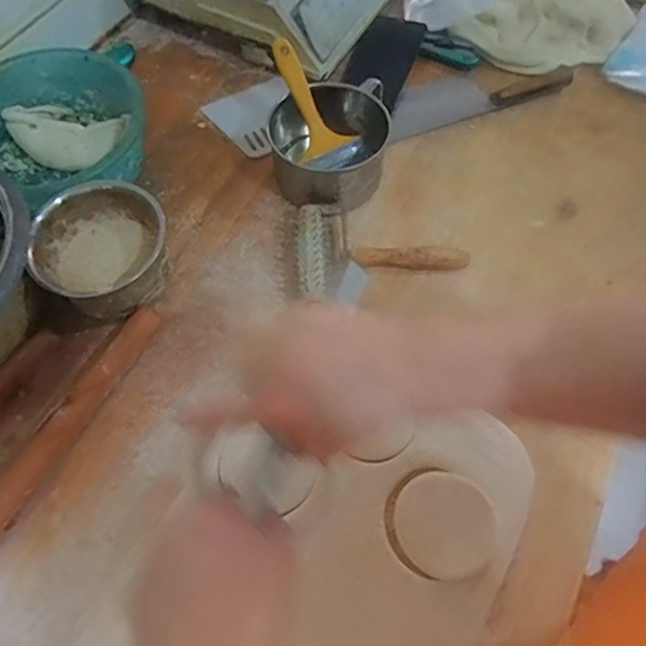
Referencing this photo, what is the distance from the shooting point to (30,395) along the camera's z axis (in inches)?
21.47

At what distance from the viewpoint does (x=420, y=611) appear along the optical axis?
1.489 ft

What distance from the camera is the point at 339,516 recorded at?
0.476 meters

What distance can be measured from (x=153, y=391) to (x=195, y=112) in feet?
1.282

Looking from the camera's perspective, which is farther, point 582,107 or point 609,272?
point 582,107

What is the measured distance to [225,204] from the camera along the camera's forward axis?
659 mm

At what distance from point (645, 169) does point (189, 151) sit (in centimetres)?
57.6

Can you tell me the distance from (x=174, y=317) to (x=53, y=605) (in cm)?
28.3

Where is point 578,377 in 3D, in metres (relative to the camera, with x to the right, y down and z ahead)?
(0.148, 0.032, 0.313)

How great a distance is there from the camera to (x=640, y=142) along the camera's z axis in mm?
703

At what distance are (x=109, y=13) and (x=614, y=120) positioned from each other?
0.708 m

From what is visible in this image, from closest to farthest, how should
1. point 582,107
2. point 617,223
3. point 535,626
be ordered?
point 535,626, point 617,223, point 582,107

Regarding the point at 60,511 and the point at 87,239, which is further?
the point at 87,239

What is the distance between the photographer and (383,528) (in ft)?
1.611

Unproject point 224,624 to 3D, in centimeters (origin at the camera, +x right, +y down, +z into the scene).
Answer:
(-4.9, 15.0, 27.0)

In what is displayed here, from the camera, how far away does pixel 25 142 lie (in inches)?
25.86

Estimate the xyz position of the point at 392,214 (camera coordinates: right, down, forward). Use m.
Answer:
(0.083, -0.130, 0.653)

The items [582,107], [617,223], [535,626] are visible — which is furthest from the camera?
[582,107]

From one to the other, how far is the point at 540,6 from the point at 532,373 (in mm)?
634

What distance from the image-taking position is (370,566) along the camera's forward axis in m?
0.462

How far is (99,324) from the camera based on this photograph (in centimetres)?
57.9

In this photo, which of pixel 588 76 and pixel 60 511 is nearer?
pixel 60 511

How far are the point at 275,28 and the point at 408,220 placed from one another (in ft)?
0.976
